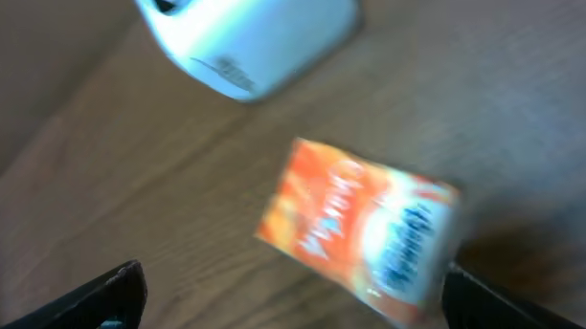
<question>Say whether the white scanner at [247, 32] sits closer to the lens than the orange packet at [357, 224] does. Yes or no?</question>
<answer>No</answer>
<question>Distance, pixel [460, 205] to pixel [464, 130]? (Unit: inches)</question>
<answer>1.3 inches</answer>
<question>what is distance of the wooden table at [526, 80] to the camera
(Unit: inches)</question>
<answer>4.9 inches</answer>
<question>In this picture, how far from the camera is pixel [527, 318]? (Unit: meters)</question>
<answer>0.062 meters</answer>
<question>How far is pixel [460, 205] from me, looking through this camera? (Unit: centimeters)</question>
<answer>13.1 centimeters</answer>
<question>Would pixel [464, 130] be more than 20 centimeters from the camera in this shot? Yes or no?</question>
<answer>No</answer>
